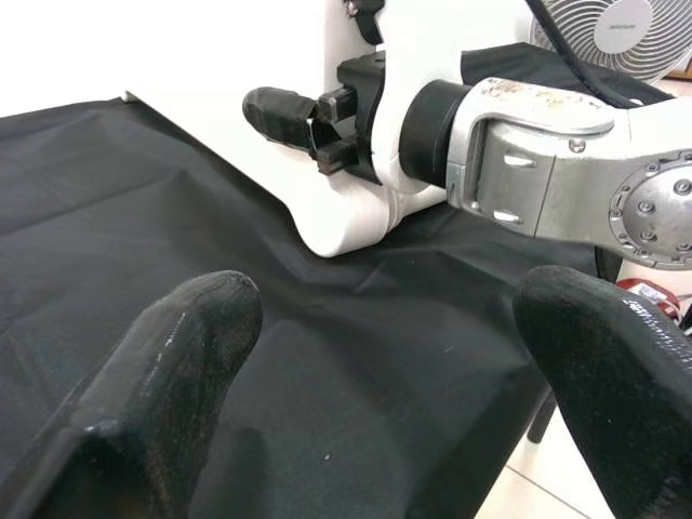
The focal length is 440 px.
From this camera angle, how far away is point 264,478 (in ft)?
0.560

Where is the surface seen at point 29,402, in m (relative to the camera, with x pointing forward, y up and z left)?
(0.192, -0.064, 0.142)

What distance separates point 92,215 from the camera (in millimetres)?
313

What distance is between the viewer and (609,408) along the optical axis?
7.0 cm

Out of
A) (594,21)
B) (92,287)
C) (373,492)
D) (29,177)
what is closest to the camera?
(373,492)

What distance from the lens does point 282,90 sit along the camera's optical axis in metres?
0.231

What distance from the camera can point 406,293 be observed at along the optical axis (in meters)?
0.255

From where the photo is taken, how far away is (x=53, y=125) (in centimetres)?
43.7

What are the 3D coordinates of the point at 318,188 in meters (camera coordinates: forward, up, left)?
(0.258, 0.041, 0.019)

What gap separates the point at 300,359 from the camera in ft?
0.713

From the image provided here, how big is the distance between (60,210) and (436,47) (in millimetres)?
287

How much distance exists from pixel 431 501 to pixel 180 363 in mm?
137

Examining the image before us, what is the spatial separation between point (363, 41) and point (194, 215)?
17.4cm

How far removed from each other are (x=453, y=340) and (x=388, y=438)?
2.56 inches

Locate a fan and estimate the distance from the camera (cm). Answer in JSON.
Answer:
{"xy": [616, 28], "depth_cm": 60.5}

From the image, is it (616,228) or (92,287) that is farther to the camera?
(92,287)

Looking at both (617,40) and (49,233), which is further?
(617,40)

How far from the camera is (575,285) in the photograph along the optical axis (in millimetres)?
81
